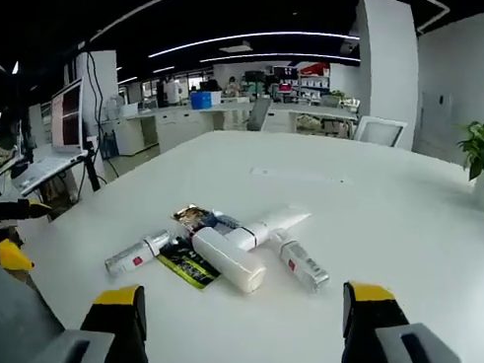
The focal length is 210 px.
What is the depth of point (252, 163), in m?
0.68
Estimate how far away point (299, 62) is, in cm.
490.9
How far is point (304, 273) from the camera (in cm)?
25.0
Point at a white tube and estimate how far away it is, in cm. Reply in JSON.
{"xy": [242, 268], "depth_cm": 24.8}
